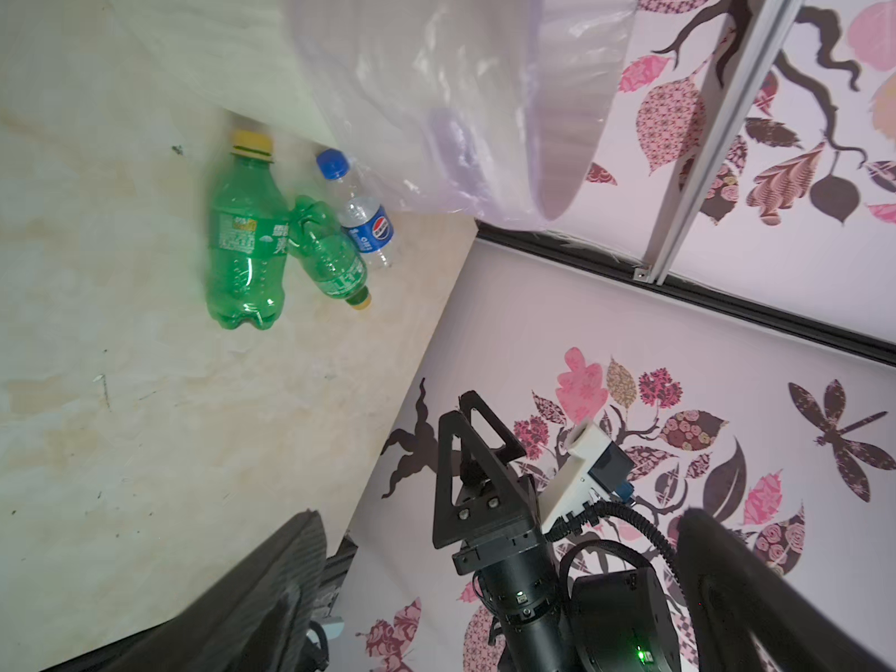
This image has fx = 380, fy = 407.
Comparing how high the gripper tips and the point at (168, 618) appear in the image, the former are higher.
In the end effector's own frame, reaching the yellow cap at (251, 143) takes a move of 0.20m to the left, 0.07m up and 0.28m forward.
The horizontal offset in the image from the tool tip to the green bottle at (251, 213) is 0.21m to the left.
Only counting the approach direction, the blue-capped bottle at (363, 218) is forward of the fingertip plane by 0.40m.
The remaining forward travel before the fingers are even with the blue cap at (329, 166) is 0.38m.
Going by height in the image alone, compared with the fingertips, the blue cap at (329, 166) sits higher.
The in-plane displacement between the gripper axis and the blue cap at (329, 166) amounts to 0.18m to the left and 0.04m up.
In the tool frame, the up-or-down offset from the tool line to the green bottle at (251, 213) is 0.02m up.
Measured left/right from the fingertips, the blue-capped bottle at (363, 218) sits 0.16m to the left.
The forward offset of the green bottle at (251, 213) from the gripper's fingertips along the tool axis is 0.26m.
